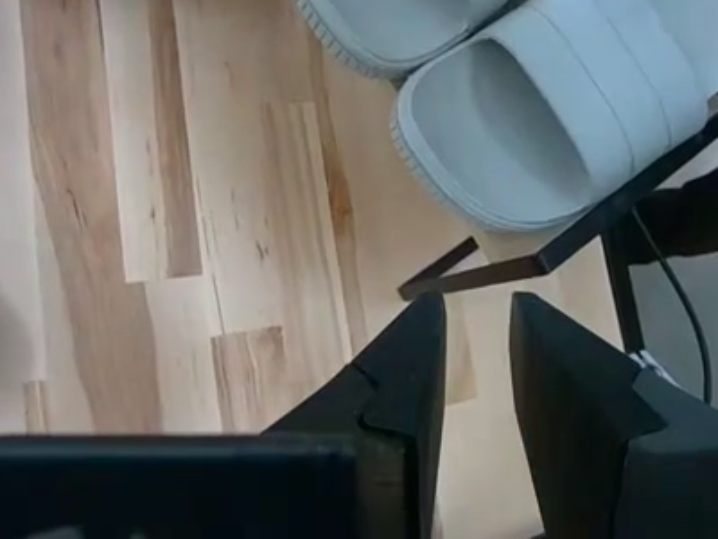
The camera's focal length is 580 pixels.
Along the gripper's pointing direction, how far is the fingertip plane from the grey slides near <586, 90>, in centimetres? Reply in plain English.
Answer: Ignoring sideways offset, the grey slides near <586, 90> are ahead of the fingertips along the approach axis by 16.0 cm.
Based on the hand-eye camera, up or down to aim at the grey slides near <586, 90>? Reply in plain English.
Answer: For pointing at the grey slides near <586, 90>, the required shift in the wrist image is up.
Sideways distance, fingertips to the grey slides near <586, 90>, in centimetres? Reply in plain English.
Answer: The left/right gap between the gripper fingers and the grey slides near <586, 90> measures 5.5 cm right.
